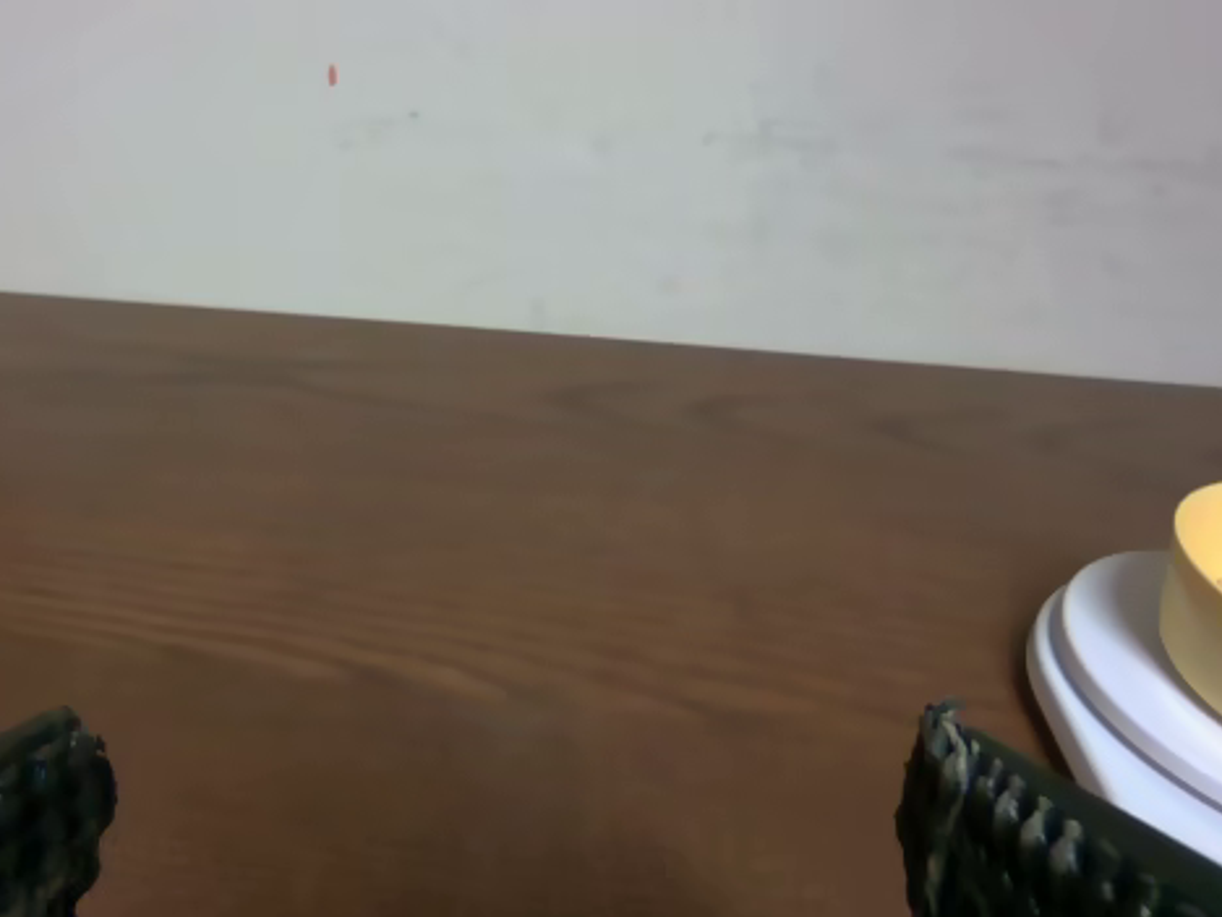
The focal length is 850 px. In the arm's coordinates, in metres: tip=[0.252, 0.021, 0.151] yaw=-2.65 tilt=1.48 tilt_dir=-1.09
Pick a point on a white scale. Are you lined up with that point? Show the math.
White scale: at (1152, 753)
Where the gripper would land if lowered straight down: below the picture
Offset right in the picture: about 0.212 m
Offset up in the picture: about 0.120 m
Picture right, in the arm's axes = (cos(yaw), sin(yaw)) = (cos(-2.65), sin(-2.65)) = (-0.882, -0.472)
Picture up, in the arm's axes = (-sin(yaw), cos(yaw)) = (0.472, -0.882)
Move = offset right * picture right + offset up * picture up = 0.212 * (-0.882, -0.472) + 0.120 * (0.472, -0.882) = (-0.130, -0.206) m
New position = tip + move = (0.252, 0.021) + (-0.130, -0.206) = (0.122, -0.185) m
Distance to move = sqrt((-0.130)^2 + (-0.206)^2) = 0.244 m
Lined up (within 0.02 m)? 0.244 >= 0.02, so no
